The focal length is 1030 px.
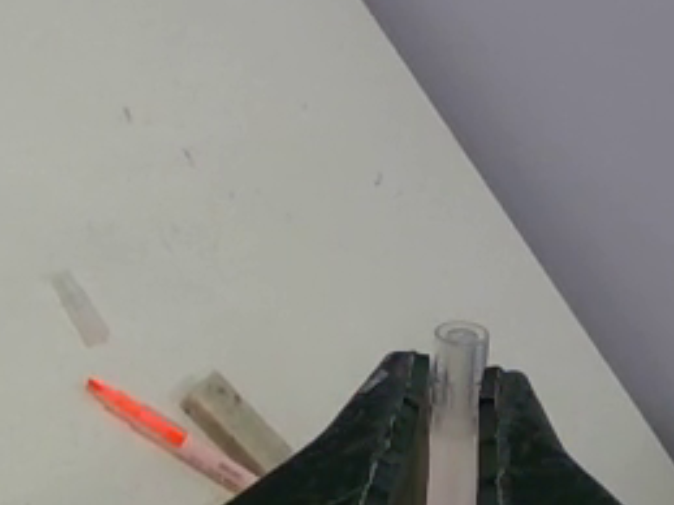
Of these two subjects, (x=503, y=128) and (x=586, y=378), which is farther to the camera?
(x=503, y=128)

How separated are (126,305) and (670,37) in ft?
1.430

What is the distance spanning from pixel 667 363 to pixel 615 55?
231 mm

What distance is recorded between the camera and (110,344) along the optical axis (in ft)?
1.468

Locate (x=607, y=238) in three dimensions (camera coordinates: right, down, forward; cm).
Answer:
(20.3, -1.1, 74.9)

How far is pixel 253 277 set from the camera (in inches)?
20.84

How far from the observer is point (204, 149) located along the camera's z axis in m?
0.562

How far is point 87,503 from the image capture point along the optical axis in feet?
1.305

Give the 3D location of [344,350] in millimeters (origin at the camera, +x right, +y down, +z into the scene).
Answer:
(5, 51, 544)

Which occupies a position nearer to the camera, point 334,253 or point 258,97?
point 334,253

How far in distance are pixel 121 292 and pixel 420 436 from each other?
0.367 metres

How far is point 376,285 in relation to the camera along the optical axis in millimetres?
593

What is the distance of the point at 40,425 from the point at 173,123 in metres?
0.204

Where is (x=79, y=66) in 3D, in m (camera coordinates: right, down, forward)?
(-0.126, -0.093, 0.536)

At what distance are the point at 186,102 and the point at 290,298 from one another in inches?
4.91

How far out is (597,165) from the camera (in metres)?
0.743

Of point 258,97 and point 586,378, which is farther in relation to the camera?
point 586,378

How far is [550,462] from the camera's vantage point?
0.100 meters

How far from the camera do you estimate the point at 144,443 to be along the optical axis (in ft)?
1.412

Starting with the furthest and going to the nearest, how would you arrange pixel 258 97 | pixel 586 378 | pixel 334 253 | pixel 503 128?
pixel 503 128 > pixel 586 378 > pixel 258 97 > pixel 334 253

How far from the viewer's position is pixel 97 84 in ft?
1.762

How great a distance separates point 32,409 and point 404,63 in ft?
1.619

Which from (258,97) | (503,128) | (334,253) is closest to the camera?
(334,253)
